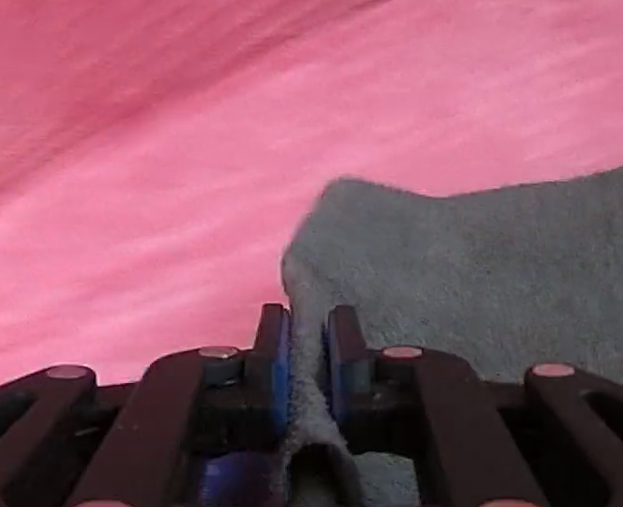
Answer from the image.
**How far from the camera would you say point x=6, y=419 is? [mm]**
79 millimetres

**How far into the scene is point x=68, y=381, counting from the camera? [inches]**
3.4 inches

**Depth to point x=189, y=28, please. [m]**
0.478 metres

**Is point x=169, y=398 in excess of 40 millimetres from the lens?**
yep

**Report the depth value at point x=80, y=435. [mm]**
81 millimetres

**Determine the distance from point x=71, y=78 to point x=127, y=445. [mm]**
478 millimetres

